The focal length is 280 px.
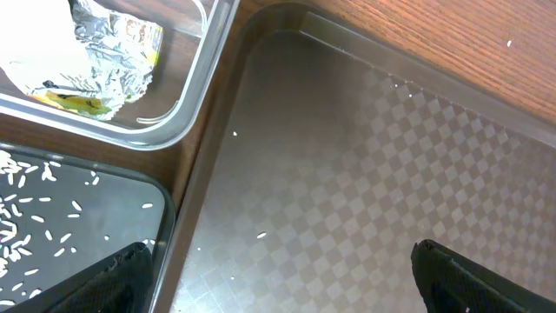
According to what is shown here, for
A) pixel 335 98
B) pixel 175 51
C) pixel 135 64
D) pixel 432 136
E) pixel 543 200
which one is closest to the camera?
pixel 135 64

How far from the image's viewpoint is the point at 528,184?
0.961ft

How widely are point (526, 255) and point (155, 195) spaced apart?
1.187 feet

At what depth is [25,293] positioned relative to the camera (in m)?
0.17

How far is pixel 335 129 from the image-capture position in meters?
0.23

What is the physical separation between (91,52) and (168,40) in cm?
5.1

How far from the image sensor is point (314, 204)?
0.731 ft

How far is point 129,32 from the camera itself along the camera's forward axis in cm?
16.8

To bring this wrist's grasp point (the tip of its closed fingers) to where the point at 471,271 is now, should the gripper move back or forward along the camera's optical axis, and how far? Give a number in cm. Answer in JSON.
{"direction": "back", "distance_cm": 2.6}

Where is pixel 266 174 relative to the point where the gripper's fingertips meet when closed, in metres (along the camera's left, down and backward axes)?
(0.009, -0.021, -0.117)

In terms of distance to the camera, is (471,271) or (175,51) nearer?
(471,271)

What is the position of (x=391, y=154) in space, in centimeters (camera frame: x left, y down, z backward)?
(-9.7, -0.3, -24.4)

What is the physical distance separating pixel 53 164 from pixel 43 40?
0.08 metres

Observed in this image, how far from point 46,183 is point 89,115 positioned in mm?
76

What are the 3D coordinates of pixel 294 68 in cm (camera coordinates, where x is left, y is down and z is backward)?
(-1.2, -6.9, -22.0)

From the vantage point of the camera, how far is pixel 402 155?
0.812 feet

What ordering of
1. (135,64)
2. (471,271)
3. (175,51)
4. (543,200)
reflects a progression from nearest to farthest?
(471,271) < (135,64) < (175,51) < (543,200)

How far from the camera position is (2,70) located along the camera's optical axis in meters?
0.16

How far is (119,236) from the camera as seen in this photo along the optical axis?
0.18 meters

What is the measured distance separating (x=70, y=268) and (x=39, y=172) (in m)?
0.06

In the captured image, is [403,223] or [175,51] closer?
[175,51]

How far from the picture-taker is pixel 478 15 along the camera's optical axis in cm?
27.8

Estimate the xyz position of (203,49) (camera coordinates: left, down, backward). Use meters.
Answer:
(0.053, -0.074, -0.195)

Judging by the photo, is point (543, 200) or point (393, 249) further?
point (543, 200)

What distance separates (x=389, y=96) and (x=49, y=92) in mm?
232

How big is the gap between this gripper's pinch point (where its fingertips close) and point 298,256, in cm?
13.2

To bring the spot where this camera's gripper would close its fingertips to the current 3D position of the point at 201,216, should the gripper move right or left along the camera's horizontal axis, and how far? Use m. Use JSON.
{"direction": "left", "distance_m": 0.054}
